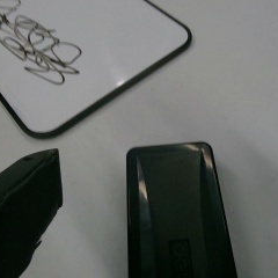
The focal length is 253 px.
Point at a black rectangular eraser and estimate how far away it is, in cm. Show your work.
Location: (176, 213)
Opposite edges: (128, 211), (224, 209)
Span in pixels = sqrt((224 - 128)**2 + (211 - 209)**2) = 96 px
Actual span ~ 4.8 cm
Depth = focal length * actual span / span in pixels = 253 * 4.8 / 96 = 12.6 cm
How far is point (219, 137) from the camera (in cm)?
17.3
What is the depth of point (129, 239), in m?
0.122
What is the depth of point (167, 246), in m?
0.116
